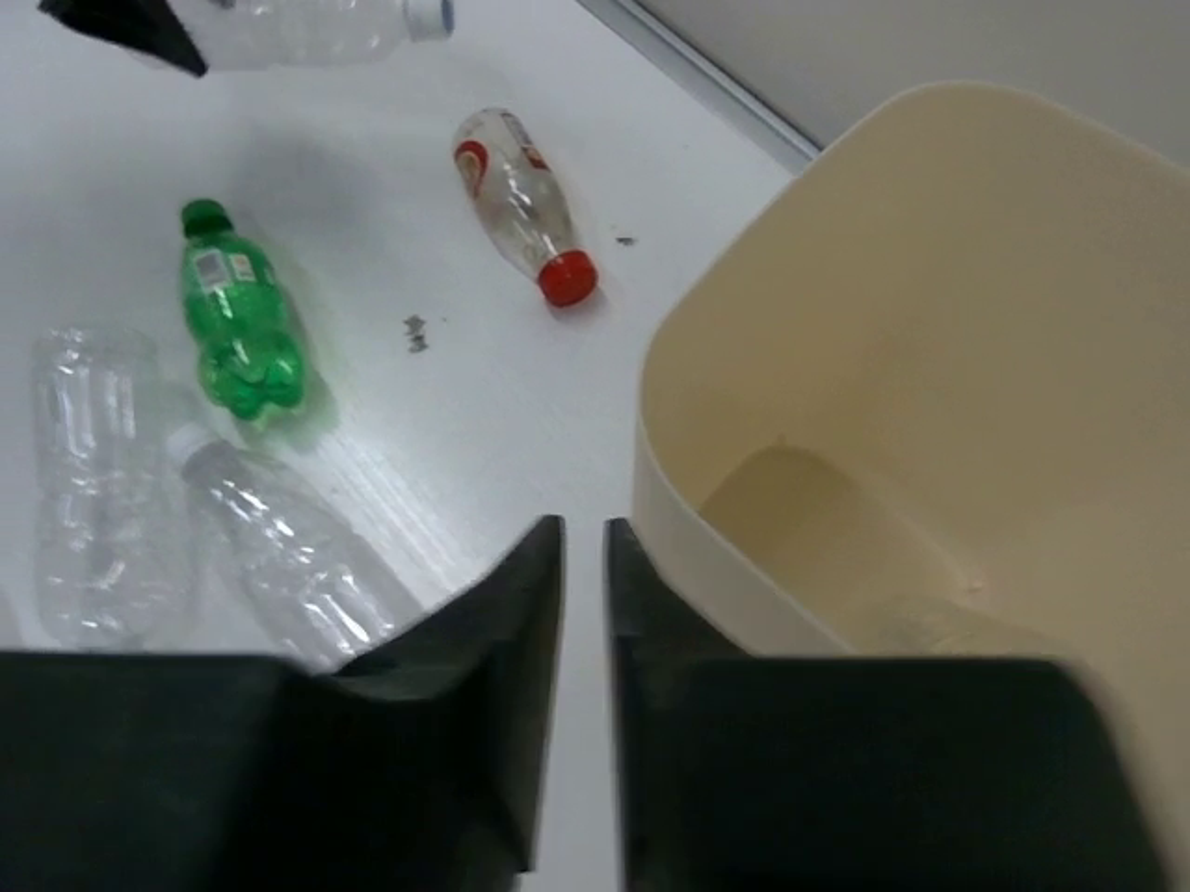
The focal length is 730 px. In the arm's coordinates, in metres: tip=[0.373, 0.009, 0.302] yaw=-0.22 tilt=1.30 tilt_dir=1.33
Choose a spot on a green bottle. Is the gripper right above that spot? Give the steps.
Green bottle: at (250, 361)
Going straight down, the gripper lands at: (560, 688)
Error right in the image ≈ -0.193 m
Error up in the image ≈ 0.178 m
Image right, in the arm's axes = (cos(yaw), sin(yaw)) = (cos(-0.22), sin(-0.22)) = (0.976, -0.218)
Image up, in the arm's axes = (-sin(yaw), cos(yaw)) = (0.218, 0.976)
Move = error right · image right + error up · image up = -0.193 · (0.976, -0.218) + 0.178 · (0.218, 0.976) = (-0.150, 0.216) m
Target = tip + move = (0.373, 0.009) + (-0.150, 0.216) = (0.223, 0.225) m
Length of the move = √((-0.150)² + 0.216²) = 0.263 m
Lined up (within 0.02 m)? 0.263 ≥ 0.02, so no
